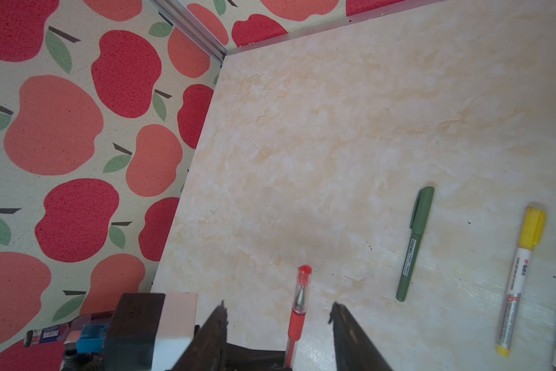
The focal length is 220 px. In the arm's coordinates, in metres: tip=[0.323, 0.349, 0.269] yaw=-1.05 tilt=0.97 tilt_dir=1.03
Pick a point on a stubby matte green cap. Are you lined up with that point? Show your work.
Stubby matte green cap: pixel (426, 193)
Going straight down, the gripper lands at: (390, 285)
Gap right in the picture ~ 0.060 m
Gap up in the picture ~ 0.103 m
Picture right, in the arm's axes = (cos(yaw), sin(yaw)) = (cos(-1.05), sin(-1.05)) = (0.498, -0.867)
Picture up, in the arm's axes = (-sin(yaw), cos(yaw)) = (0.867, 0.498)
Move = gap right * picture right + gap up * picture up = 0.060 * (0.498, -0.867) + 0.103 * (0.867, 0.498) = (0.119, -0.001) m
New position = tip + move = (0.323, 0.349) + (0.119, -0.001) = (0.442, 0.348) m
Length of the move = sqrt(0.119**2 + (-0.001)**2) = 0.119 m
Lined up (within 0.02 m)? 0.119 >= 0.02, so no
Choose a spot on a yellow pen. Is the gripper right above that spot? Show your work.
Yellow pen: pixel (535, 215)
Going straight down, the gripper lands at: (390, 285)
Gap right in the picture ~ 0.145 m
Gap up in the picture ~ 0.064 m
Picture right, in the arm's axes = (cos(yaw), sin(yaw)) = (cos(-1.05), sin(-1.05)) = (0.498, -0.867)
Picture up, in the arm's axes = (-sin(yaw), cos(yaw)) = (0.867, 0.498)
Move = gap right * picture right + gap up * picture up = 0.145 * (0.498, -0.867) + 0.064 * (0.867, 0.498) = (0.128, -0.094) m
New position = tip + move = (0.323, 0.349) + (0.128, -0.094) = (0.451, 0.255) m
Length of the move = sqrt(0.128**2 + (-0.094)**2) = 0.159 m
Lined up (within 0.02 m)? 0.159 >= 0.02, so no
